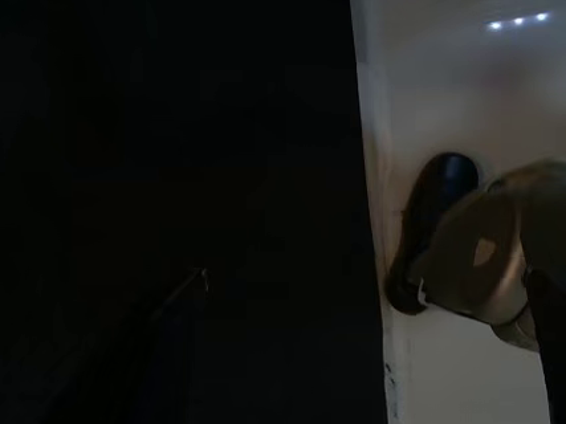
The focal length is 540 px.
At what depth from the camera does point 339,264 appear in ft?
2.04

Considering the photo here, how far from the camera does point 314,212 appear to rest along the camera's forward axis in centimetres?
61.5

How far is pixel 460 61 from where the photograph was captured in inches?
21.85

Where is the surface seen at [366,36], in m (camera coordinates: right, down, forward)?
(0.088, -0.184, 0.569)

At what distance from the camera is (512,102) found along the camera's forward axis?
551 millimetres

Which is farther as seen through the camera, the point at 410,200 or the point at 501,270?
the point at 410,200

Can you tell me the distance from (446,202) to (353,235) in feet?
0.37

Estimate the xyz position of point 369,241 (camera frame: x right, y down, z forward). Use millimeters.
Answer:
(99, 34, 611)

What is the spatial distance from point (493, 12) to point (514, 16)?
2.2 cm

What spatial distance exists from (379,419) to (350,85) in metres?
0.40

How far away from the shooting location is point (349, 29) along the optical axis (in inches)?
22.50

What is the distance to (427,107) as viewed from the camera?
22.46 inches

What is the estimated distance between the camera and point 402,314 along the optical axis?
2.045ft

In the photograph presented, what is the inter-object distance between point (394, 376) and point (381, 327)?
0.214 ft

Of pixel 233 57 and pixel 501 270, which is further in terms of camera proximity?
pixel 233 57

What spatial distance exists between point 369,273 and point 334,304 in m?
0.06

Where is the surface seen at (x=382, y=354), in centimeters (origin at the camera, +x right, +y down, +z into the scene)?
(11.9, 17.1, 63.3)

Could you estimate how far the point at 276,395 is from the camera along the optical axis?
0.67 m

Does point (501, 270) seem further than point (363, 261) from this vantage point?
No

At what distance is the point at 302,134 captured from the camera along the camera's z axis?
0.60 meters

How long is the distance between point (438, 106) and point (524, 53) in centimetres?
10.1
